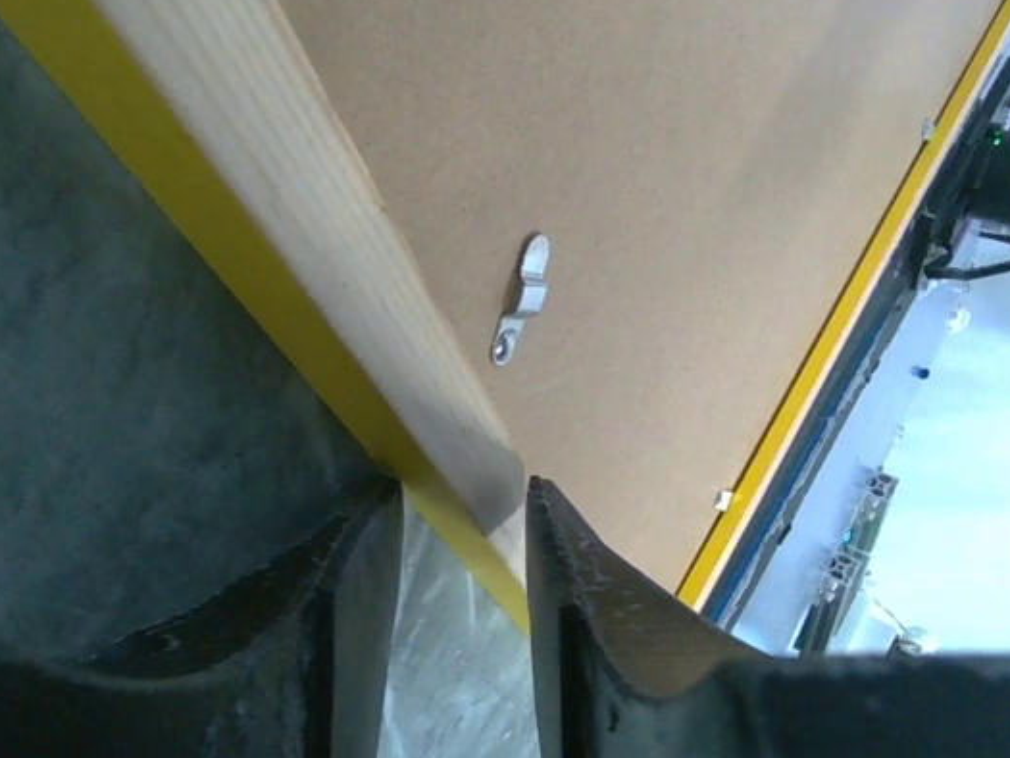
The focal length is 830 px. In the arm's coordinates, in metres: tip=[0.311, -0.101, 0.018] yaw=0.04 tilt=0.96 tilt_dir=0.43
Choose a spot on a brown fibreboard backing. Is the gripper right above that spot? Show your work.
Brown fibreboard backing: pixel (651, 91)
Spot straight below the gripper: (460, 491)
Gap right in the image ≈ 0.072 m
Gap up in the image ≈ 0.056 m
Image right, in the arm's axes = (cos(yaw), sin(yaw)) = (cos(0.04), sin(0.04)) = (0.999, 0.040)
Image up, in the arm's axes = (-sin(yaw), cos(yaw)) = (-0.040, 0.999)
Move = gap right * image right + gap up * image up = 0.072 * (0.999, 0.040) + 0.056 * (-0.040, 0.999) = (0.070, 0.059) m
Target = tip + move = (0.311, -0.101) + (0.070, 0.059) = (0.381, -0.042) m
Distance to move = sqrt(0.070^2 + 0.059^2) = 0.092 m
Lined up (within 0.02 m)? 0.092 >= 0.02, so no
